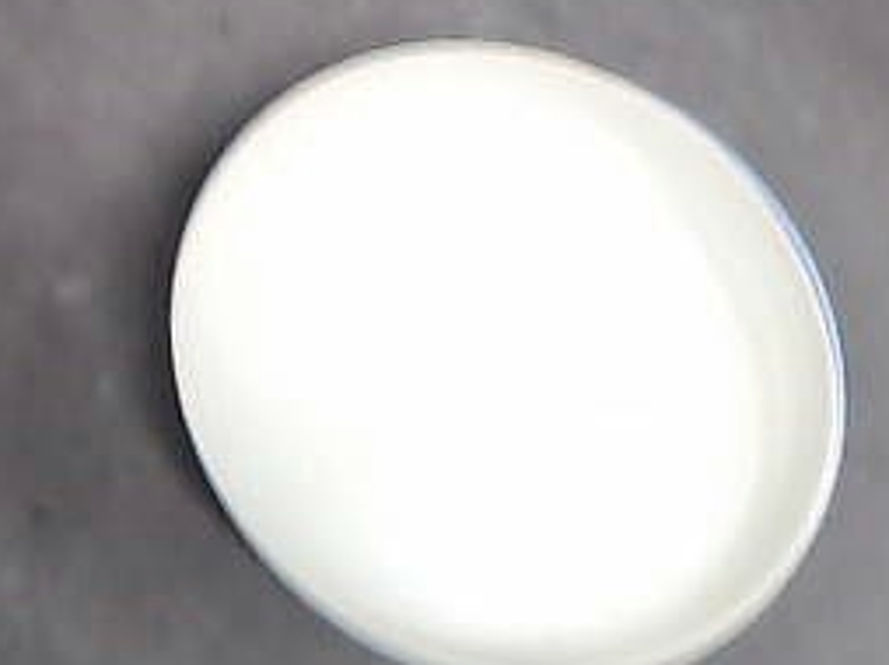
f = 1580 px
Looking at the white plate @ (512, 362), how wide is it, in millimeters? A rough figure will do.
204 millimetres
